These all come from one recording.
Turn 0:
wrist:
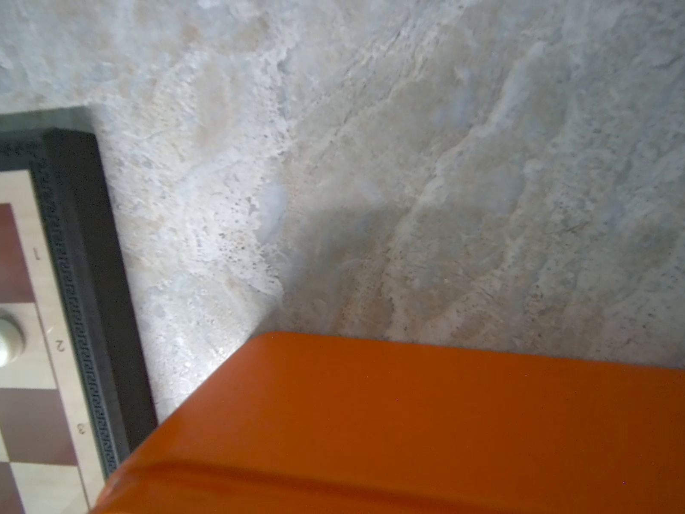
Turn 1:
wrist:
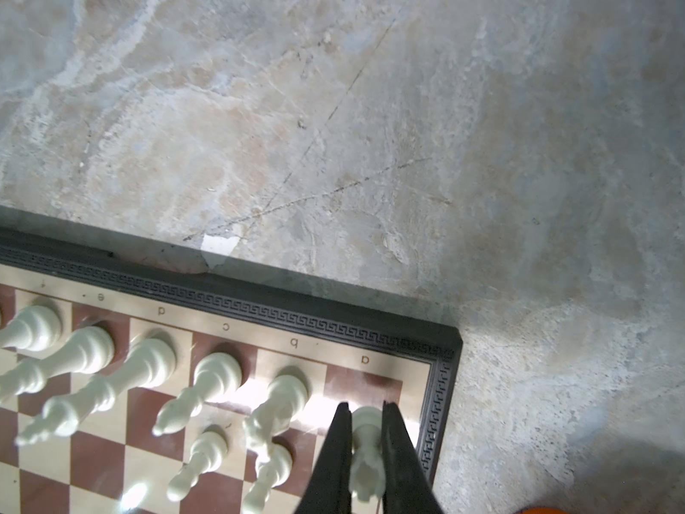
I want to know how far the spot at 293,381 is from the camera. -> 12.4 cm
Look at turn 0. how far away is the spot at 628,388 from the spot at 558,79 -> 8.2 cm
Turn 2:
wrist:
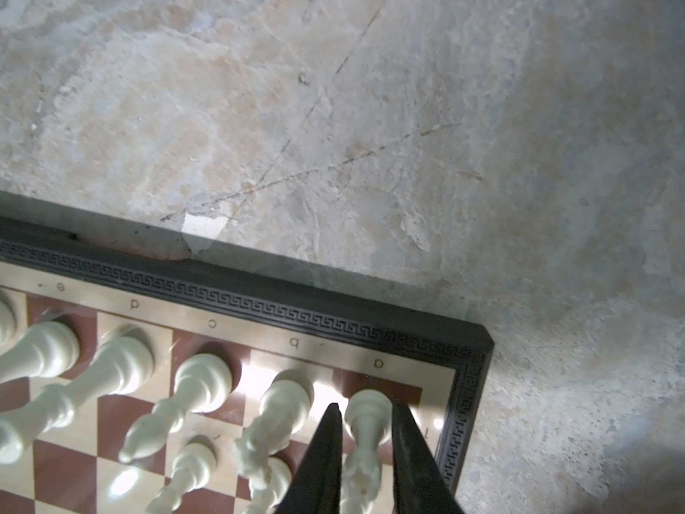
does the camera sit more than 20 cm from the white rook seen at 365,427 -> no
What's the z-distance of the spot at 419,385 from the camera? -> 10.0 cm
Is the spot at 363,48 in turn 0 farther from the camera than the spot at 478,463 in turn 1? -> no
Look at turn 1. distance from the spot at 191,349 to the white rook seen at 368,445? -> 9.2 cm
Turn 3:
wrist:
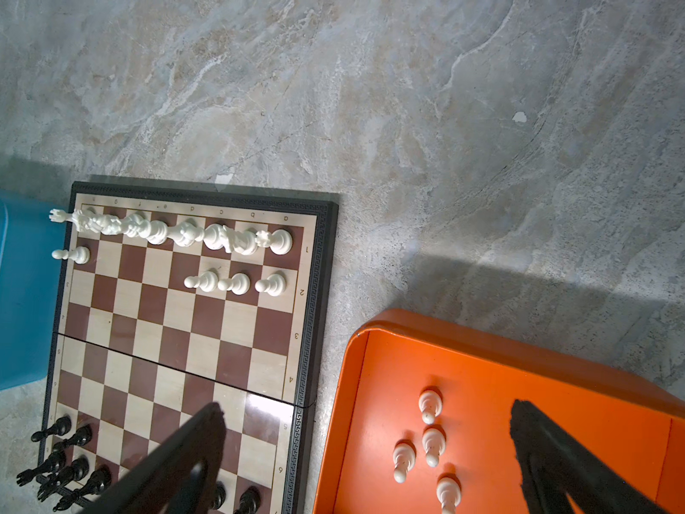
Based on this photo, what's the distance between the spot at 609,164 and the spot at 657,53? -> 6.8 cm
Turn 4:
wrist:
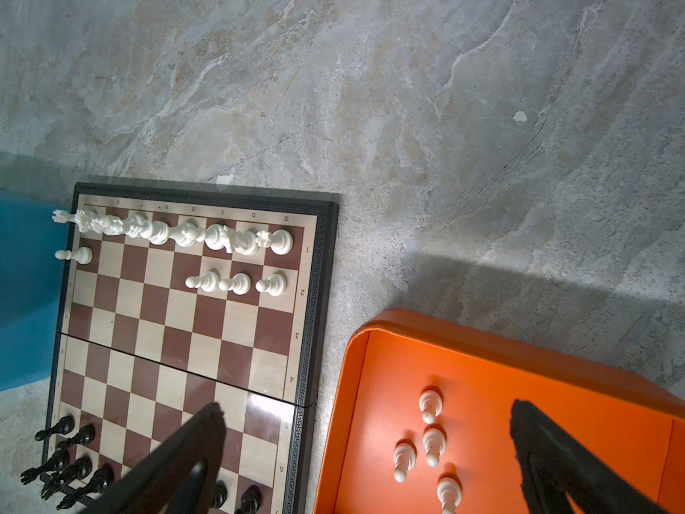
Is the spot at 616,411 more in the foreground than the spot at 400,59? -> yes
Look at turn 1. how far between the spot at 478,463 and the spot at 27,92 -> 27.1 cm
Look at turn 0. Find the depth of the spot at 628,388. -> 7.4 cm
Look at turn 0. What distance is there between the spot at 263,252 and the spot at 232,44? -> 6.1 cm
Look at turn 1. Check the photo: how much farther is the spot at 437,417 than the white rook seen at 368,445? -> 3.4 cm
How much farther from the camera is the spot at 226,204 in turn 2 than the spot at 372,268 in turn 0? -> 2.0 cm
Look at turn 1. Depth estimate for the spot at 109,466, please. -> 15.5 cm
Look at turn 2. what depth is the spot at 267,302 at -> 10.5 cm
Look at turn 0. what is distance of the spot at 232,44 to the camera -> 9.1 cm
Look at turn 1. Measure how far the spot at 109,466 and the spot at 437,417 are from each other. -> 16.3 cm
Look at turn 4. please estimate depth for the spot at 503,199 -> 18.9 cm
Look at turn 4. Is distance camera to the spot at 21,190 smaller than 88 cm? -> yes
